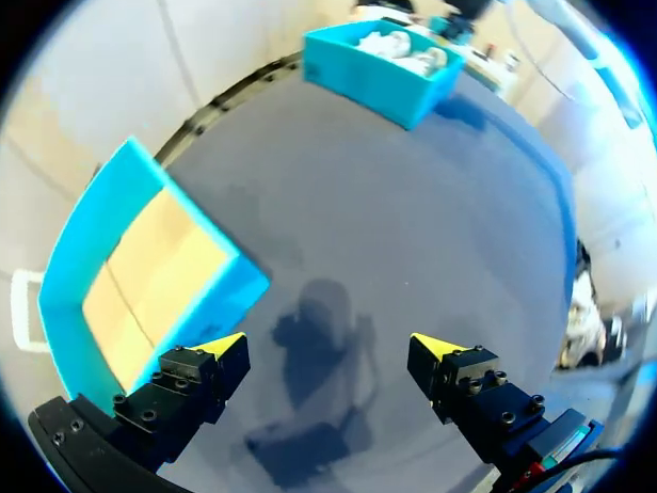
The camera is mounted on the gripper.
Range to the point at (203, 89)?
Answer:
47.0 inches.
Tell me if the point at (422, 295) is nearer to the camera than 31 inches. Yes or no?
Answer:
Yes.
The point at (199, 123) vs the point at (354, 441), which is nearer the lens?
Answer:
The point at (354, 441).
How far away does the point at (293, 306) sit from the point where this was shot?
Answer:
11.7 inches.
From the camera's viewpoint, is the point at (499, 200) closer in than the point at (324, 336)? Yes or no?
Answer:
No.
